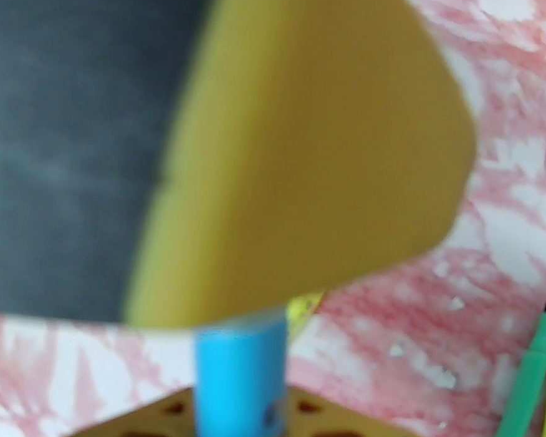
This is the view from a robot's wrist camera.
The picture puts pixel (477, 84) at a depth of 8.7 inches.
Pixel (531, 430) lies at roughly 5.8 inches from the camera.
From where the picture was taken, pixel (110, 412) is about 8.5 inches away.
Pixel (412, 148) is at a depth of 1.4 inches.
The camera is separated from pixel (383, 383) by 7.2 inches.
The depth of pixel (255, 205) is 1.1 inches.
The range from the camera to pixel (247, 135) is 1.0 inches.
